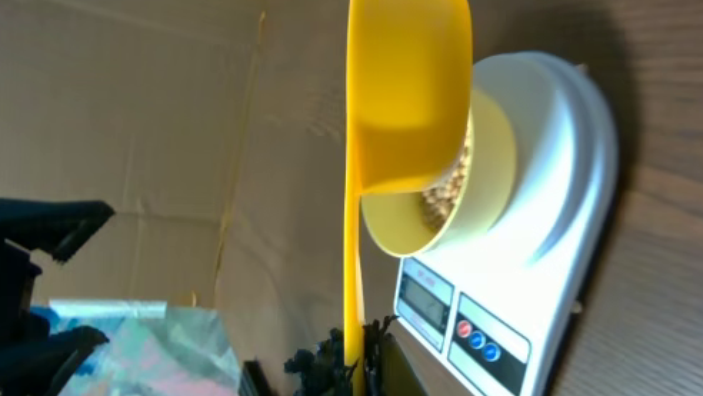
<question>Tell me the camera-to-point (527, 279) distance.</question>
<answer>27 centimeters</answer>
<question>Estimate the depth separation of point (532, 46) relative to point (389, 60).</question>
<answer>21 centimeters</answer>
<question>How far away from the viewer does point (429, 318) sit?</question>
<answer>36 centimeters</answer>
